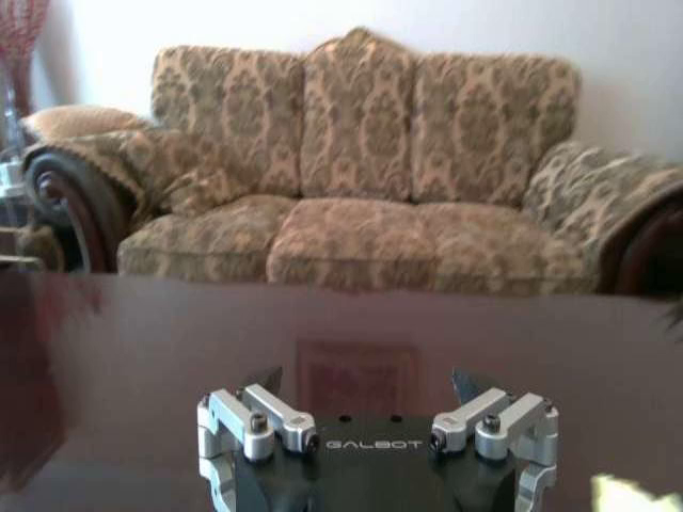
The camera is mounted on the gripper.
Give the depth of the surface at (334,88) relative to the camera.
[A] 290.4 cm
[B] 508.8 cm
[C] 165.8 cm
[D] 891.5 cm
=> C
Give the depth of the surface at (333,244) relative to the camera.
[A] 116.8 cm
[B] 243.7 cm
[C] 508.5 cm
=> A
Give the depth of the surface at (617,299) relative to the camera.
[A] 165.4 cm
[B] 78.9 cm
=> B
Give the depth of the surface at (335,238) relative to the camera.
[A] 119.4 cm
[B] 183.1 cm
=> A
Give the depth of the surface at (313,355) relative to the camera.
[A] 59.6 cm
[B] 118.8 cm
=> A
